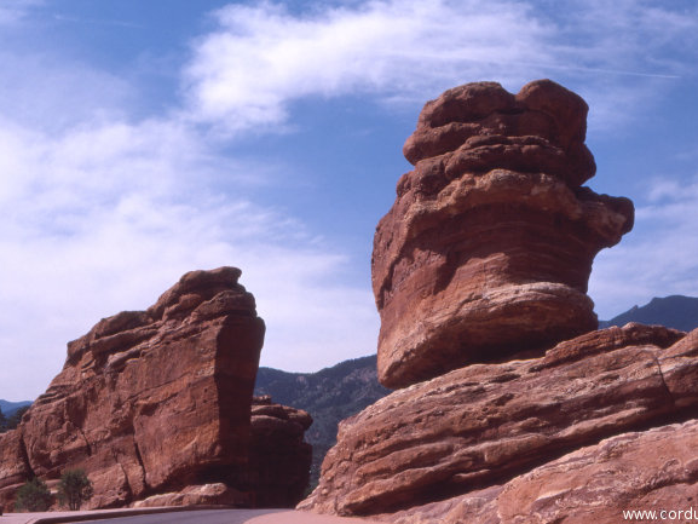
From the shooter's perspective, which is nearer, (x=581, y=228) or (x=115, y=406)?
(x=581, y=228)

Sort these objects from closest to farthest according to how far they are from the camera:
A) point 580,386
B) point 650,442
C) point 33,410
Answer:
point 650,442 < point 580,386 < point 33,410

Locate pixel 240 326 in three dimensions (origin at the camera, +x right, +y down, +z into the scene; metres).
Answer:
(-4.52, 2.66, 29.19)

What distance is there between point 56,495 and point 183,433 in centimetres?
943

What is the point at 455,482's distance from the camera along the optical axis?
1337 cm

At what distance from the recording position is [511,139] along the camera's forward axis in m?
18.4

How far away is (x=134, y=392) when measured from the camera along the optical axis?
3147cm

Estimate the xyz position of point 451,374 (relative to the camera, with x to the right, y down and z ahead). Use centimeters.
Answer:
(233, 255, 1588)

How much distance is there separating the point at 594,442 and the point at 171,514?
13.2 m

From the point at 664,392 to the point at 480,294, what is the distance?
530cm

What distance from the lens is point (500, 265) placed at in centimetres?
1698

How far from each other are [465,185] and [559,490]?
903 cm

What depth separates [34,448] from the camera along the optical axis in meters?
37.4

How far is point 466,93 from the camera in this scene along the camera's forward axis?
64.1 ft

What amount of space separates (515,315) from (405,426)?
3.74m

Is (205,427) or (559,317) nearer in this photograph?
(559,317)

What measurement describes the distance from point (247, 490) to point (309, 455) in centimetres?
1064

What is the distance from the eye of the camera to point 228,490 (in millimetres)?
26623

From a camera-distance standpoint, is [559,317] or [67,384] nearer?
[559,317]

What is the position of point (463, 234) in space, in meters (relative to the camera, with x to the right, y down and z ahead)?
(2.94, -0.71, 17.94)

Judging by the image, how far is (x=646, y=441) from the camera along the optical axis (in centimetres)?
1060

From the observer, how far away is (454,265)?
58.7 feet

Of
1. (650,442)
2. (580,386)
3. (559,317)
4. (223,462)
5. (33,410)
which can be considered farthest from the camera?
(33,410)
